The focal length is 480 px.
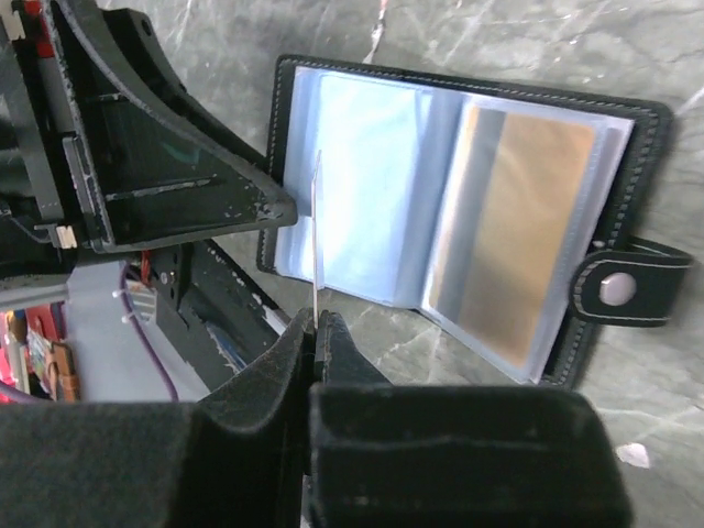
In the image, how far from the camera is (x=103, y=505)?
1.15 inches

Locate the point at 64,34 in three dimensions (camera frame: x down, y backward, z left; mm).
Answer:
(-87, -176, 109)

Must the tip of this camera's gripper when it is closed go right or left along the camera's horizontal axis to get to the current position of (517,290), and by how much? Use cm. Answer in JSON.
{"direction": "right", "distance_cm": 7.2}

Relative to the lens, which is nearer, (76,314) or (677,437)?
(677,437)

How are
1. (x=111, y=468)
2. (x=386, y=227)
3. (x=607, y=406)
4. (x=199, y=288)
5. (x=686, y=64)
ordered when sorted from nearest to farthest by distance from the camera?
(x=111, y=468) < (x=686, y=64) < (x=607, y=406) < (x=386, y=227) < (x=199, y=288)

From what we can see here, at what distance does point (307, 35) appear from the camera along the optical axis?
24.9cm

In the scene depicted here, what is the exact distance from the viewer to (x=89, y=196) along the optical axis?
0.641 feet

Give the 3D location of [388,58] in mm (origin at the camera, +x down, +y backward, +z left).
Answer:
(-92, -213, -16)

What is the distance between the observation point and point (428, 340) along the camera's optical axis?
0.225m

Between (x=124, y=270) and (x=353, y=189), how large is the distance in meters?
0.382

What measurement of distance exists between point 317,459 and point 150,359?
0.519m

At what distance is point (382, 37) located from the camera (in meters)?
0.214

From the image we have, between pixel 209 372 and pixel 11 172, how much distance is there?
0.229m

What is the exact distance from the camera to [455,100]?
0.187 metres

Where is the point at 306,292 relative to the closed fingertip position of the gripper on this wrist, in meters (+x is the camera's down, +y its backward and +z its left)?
(-0.001, -0.136, 0.018)

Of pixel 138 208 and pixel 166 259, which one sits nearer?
pixel 138 208

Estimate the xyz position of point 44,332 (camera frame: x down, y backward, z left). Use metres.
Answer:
(0.117, -0.796, 0.524)

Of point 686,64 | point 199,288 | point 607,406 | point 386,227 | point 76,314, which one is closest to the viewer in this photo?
point 686,64

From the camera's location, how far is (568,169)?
0.524ft

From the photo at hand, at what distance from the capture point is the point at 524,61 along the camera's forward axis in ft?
0.562

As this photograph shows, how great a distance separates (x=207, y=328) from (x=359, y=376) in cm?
31.2

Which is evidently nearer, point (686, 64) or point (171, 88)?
point (686, 64)

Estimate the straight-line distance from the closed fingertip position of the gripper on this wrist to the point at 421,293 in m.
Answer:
0.079

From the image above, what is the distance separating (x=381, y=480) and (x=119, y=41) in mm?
238

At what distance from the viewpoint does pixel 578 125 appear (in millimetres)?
158

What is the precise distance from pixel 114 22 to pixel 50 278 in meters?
0.242

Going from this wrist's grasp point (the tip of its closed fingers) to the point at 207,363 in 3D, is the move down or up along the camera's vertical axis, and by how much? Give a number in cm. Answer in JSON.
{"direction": "down", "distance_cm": 6.4}
